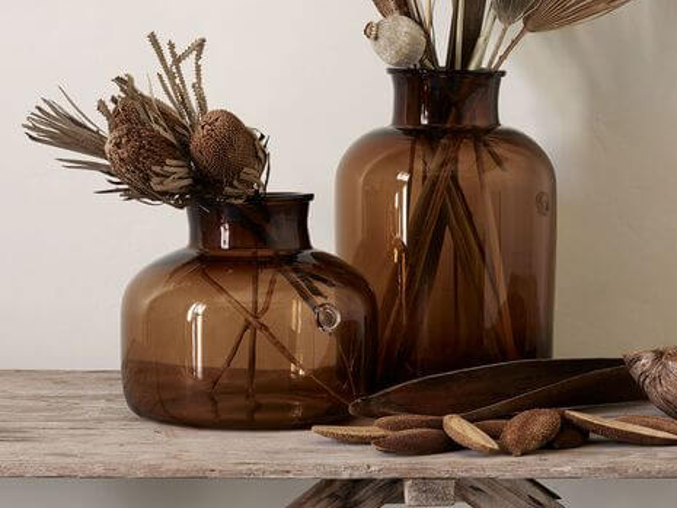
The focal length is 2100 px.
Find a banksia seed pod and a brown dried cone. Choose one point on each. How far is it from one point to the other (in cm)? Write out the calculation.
Banksia seed pod: at (146, 159), depth: about 181.1 cm
Brown dried cone: at (631, 428), depth: about 175.4 cm
Gap in the image plane: about 46.8 cm
Depth gap = 181.1 - 175.4 = 5.7 cm
Total distance = sqrt(gap in the image plane^2 + depth gap^2) = sqrt(46.8^2 + 5.7^2) = 47.1 cm
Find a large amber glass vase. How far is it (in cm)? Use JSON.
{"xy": [450, 227], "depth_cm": 191.9}
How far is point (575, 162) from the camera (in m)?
2.119
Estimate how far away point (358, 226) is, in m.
1.957
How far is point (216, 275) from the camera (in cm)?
182.6
